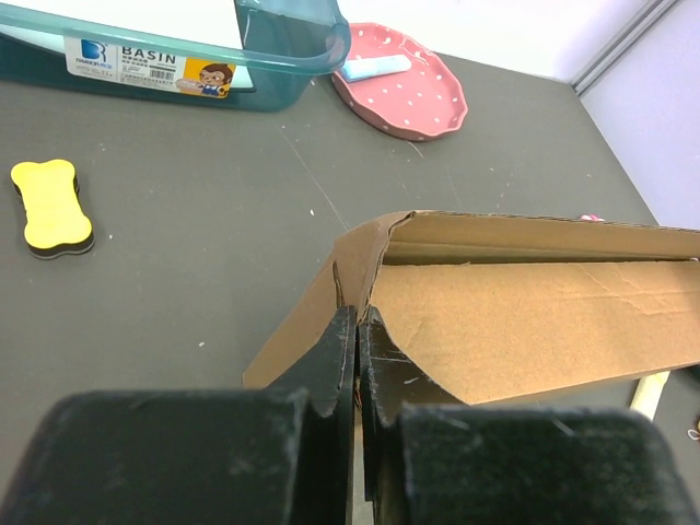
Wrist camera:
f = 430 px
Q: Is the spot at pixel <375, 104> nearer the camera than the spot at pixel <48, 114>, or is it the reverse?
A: the spot at pixel <48, 114>
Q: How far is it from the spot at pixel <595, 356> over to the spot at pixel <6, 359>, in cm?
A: about 32.9 centimetres
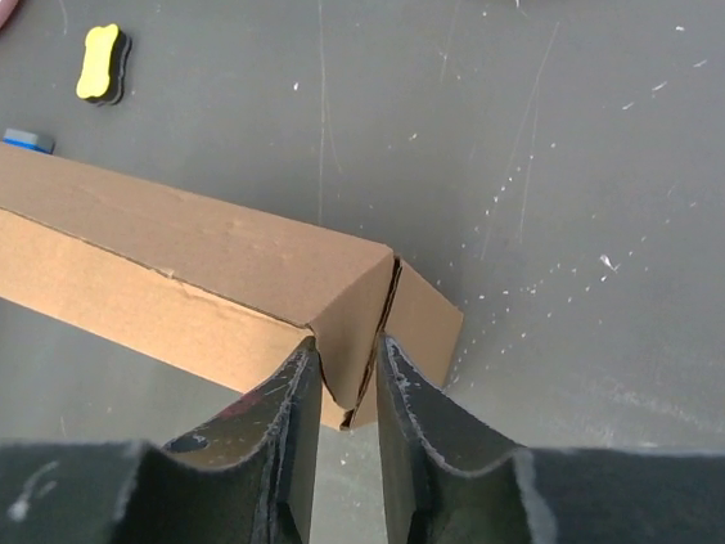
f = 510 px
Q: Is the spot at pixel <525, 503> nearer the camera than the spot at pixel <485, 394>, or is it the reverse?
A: the spot at pixel <525, 503>
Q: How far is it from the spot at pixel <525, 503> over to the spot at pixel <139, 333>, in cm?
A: about 19.3 centimetres
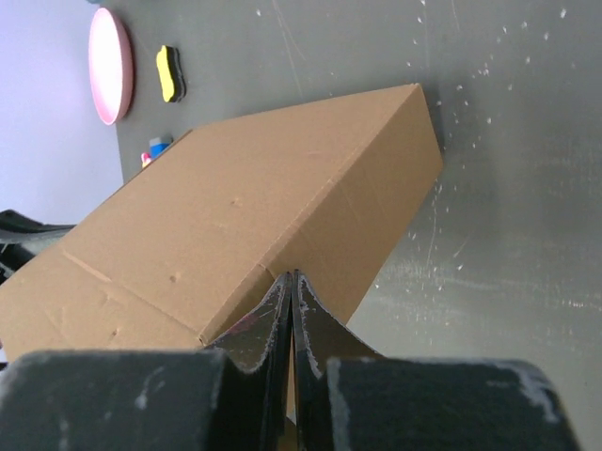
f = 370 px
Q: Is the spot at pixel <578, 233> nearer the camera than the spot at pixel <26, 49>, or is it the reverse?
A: the spot at pixel <578, 233>
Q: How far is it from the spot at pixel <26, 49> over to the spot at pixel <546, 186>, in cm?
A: about 88.2 centimetres
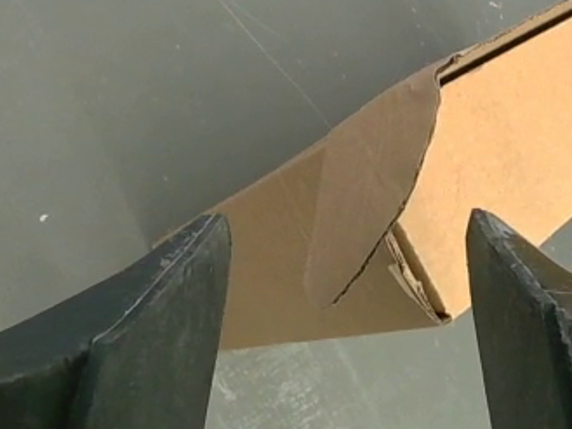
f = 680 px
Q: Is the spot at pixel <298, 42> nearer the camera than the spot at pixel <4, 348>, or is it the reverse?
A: the spot at pixel <4, 348>
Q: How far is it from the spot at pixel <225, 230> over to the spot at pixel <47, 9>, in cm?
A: about 26.8 centimetres
